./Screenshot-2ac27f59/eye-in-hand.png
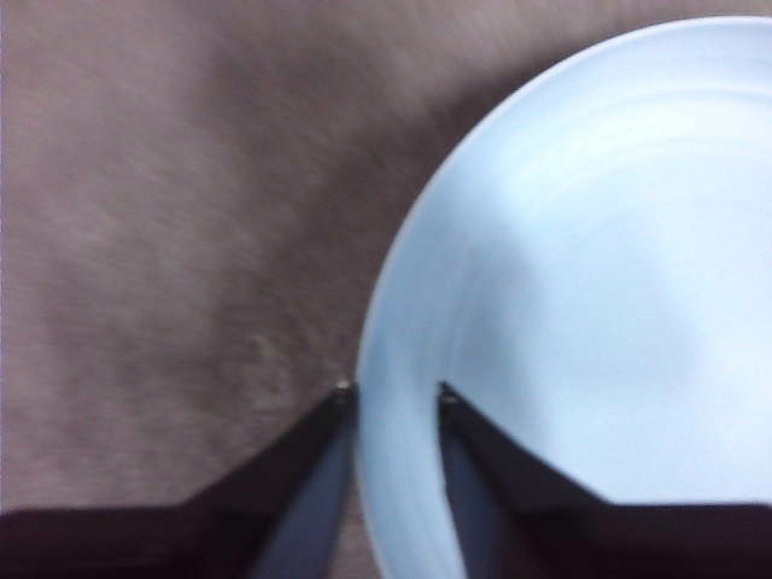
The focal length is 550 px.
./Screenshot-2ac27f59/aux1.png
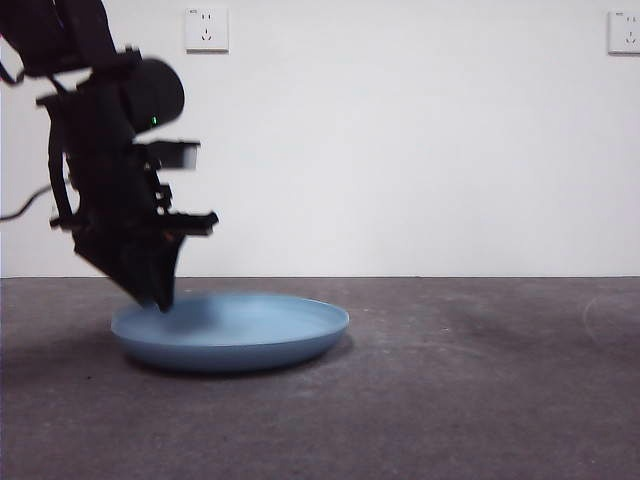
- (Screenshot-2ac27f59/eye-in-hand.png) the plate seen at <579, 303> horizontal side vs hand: Right.
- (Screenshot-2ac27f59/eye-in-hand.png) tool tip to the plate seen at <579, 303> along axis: 5 centimeters.
